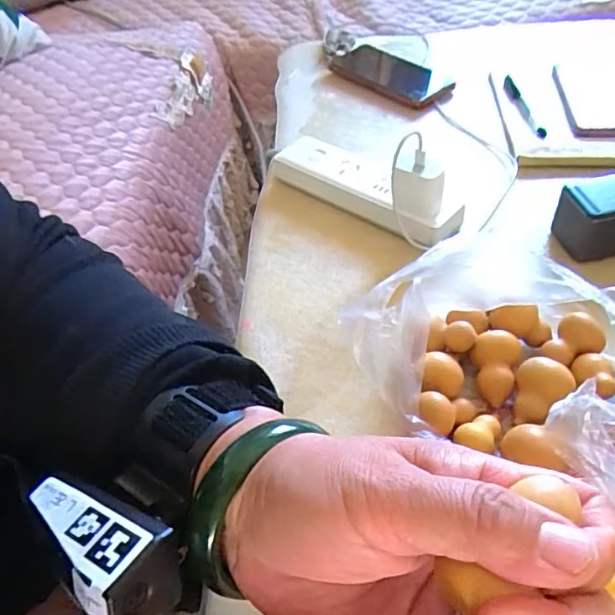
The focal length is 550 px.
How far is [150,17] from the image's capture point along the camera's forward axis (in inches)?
46.75

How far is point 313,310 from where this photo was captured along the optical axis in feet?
1.515

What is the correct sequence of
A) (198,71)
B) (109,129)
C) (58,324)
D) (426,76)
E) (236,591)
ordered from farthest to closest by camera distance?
(198,71) > (109,129) > (426,76) > (58,324) > (236,591)

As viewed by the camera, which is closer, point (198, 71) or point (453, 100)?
point (453, 100)

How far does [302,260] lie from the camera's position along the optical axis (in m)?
0.507

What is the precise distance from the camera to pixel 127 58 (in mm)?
931

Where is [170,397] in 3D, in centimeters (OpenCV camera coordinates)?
(-5.6, 3.8, 23.0)

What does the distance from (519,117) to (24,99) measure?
0.687 metres

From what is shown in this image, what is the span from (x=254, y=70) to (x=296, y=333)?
881 mm

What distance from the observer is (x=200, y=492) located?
0.212 m

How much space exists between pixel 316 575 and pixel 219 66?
1.094 metres

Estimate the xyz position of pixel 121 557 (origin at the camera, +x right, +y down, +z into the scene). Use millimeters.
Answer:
(-64, 86, 188)

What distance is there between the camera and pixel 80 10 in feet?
4.056

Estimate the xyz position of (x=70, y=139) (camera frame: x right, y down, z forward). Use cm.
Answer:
(-31.8, -22.4, 76.9)

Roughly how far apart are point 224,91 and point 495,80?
57.9 cm

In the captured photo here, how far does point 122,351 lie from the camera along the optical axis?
251 millimetres

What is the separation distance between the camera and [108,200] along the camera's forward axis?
0.696m

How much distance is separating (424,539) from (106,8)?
136.7cm

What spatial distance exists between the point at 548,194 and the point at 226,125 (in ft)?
2.385

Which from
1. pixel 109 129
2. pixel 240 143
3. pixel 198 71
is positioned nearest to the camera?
pixel 109 129

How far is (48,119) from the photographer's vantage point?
797mm

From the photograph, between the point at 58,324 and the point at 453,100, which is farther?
the point at 453,100

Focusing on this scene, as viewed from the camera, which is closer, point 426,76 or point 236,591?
point 236,591
